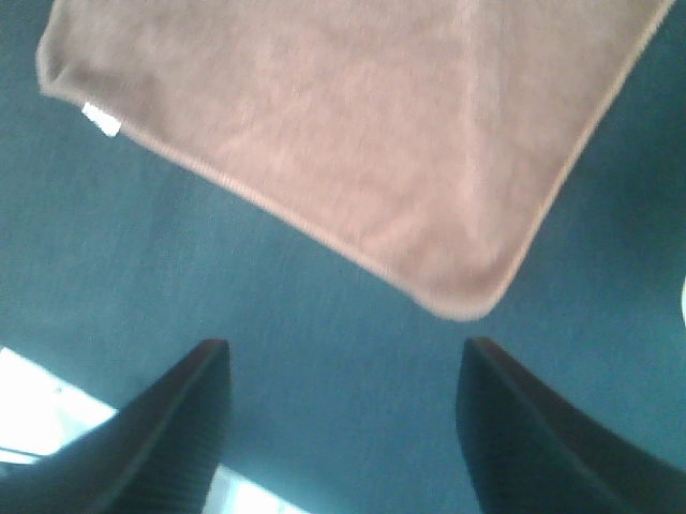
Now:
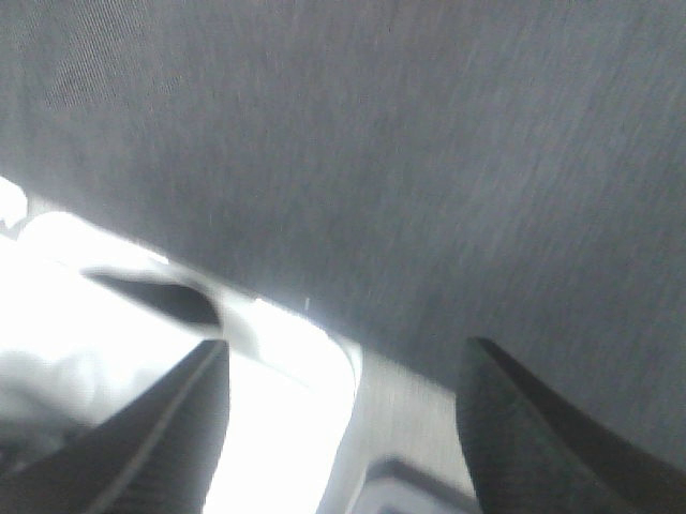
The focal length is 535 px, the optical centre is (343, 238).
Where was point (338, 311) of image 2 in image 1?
out of view
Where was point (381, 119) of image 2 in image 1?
[405, 412]
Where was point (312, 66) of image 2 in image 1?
[349, 366]
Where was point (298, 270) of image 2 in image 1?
out of view
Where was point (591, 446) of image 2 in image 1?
on the gripper
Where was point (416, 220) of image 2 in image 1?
[433, 490]
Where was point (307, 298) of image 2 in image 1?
out of view
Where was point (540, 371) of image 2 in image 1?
out of view
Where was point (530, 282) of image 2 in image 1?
out of view
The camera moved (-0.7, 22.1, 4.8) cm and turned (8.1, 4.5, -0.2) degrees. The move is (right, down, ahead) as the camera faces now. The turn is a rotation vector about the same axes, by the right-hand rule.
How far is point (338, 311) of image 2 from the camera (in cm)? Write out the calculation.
Match in image 1: out of view, so can't triangulate
Depth by eye ≈ 28.6 cm
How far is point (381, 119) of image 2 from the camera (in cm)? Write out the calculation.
Match in image 1: (405, 412)
Lens distortion: small
Corrected for the turn = (405, 412) rotated by (-8.1, -4.5, 0.2) degrees = (364, 499)
Parallax in y = 499 - 119 = 380 px
Pixels from centre = 499 - 238 = 261 px
Depth = (focal length × move down - pixels from centre × move ahead) / parallax = (535 × 22.1 - 261 × 4.8) / 380 = (11823.5 - 1252.8) / 380 = 10570.7 / 380 = 27.8 cm
